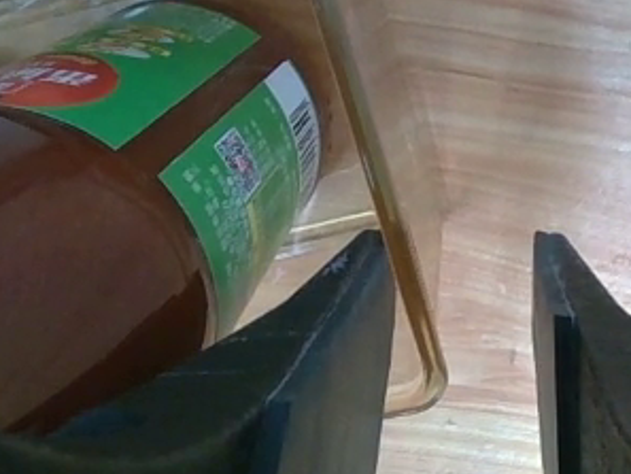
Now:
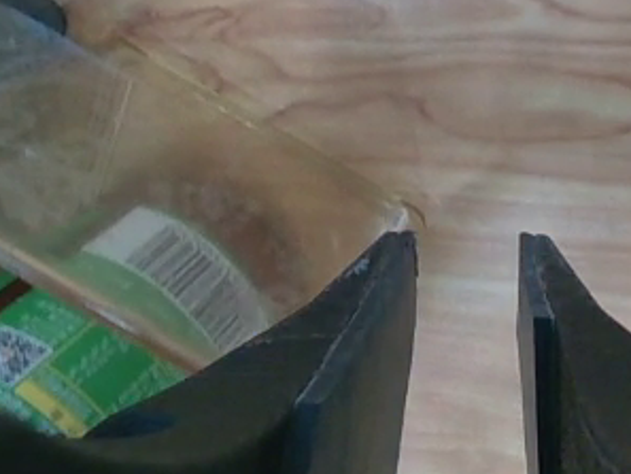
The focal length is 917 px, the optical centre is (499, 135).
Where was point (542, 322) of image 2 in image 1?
on the gripper
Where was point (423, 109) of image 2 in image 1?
out of view
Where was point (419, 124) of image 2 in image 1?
out of view
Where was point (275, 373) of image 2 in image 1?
on the gripper
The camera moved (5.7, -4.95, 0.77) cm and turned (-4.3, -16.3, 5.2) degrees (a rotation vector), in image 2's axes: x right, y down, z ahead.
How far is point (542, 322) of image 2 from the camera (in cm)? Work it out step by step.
Same point in image 1: it moves with the camera, so can't triangulate
Estimated depth ≈ 10.3 cm
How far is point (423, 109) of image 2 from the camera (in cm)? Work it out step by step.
Same point in image 1: out of view, so can't triangulate
Estimated depth ≈ 17.0 cm
